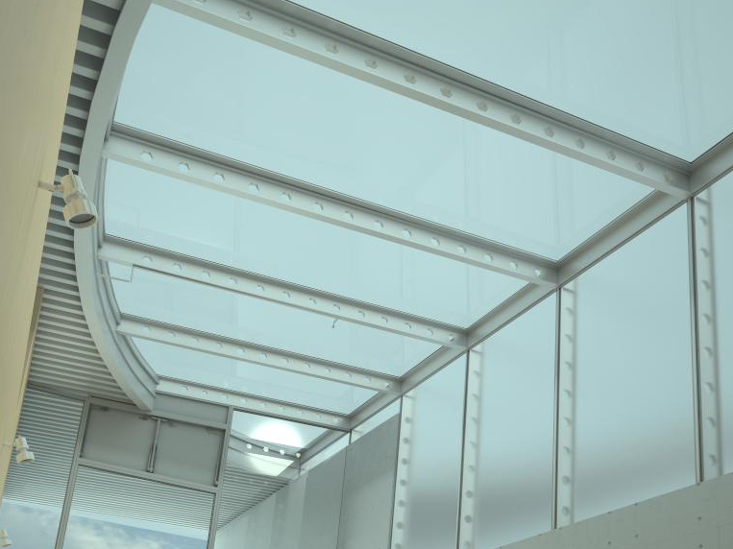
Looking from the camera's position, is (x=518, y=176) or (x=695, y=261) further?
(x=518, y=176)

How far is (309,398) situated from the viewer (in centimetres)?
1218

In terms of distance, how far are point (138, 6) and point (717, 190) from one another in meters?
4.53

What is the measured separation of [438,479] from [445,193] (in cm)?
357

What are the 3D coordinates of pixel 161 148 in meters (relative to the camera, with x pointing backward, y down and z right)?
(-7.25, -0.99, -1.69)

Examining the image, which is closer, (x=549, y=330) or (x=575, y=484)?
(x=575, y=484)

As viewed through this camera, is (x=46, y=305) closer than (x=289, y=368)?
Yes

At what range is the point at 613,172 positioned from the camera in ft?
23.1

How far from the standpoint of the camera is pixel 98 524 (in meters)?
10.3

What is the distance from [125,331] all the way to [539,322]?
486cm

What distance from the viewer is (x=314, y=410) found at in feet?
41.2

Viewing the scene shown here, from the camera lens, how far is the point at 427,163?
24.3 feet

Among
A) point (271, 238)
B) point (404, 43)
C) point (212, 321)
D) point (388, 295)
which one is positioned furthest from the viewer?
point (212, 321)

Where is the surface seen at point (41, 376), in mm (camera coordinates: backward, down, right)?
(-10609, 1284, -4228)

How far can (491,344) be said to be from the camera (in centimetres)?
951

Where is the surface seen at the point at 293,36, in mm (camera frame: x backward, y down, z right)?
(-6244, -1548, -504)

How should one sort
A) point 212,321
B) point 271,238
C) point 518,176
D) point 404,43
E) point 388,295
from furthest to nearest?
point 212,321 > point 388,295 > point 271,238 > point 518,176 > point 404,43

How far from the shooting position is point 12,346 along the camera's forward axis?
3.79 m

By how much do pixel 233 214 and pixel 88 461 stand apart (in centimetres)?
462

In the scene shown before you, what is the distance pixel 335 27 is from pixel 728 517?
14.1 ft

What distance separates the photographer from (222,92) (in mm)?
6750

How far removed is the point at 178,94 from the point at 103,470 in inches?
233

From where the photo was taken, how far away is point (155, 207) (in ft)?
26.5
